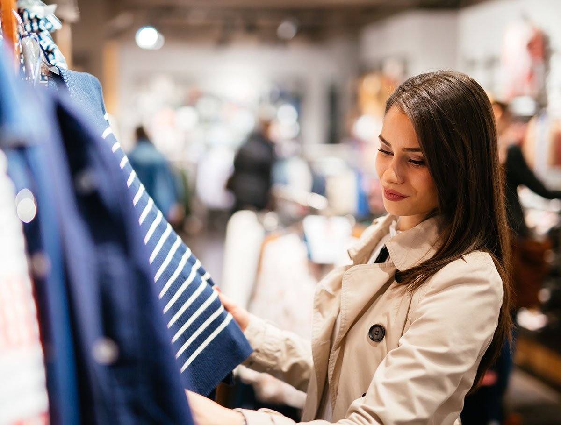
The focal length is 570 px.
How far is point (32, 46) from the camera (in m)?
0.916
